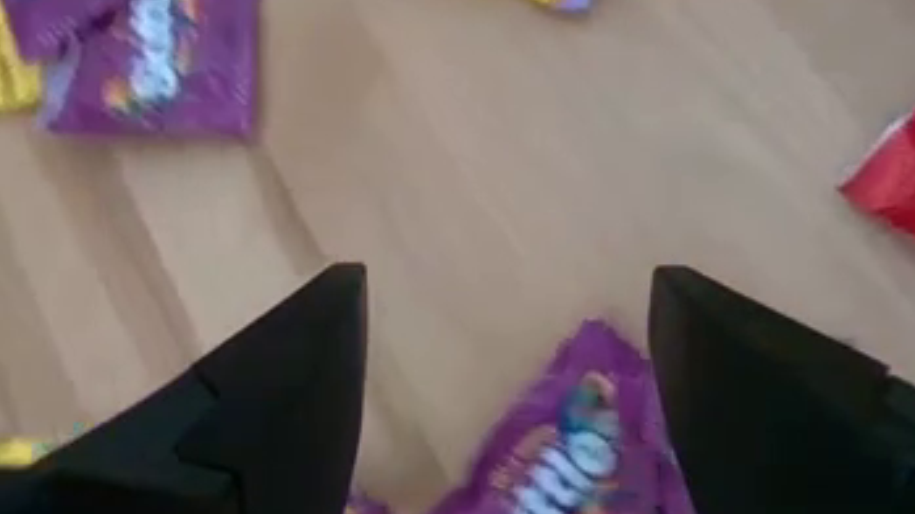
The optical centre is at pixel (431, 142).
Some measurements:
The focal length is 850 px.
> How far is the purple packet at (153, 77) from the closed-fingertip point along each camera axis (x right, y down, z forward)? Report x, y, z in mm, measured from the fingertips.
-97, -39, 156
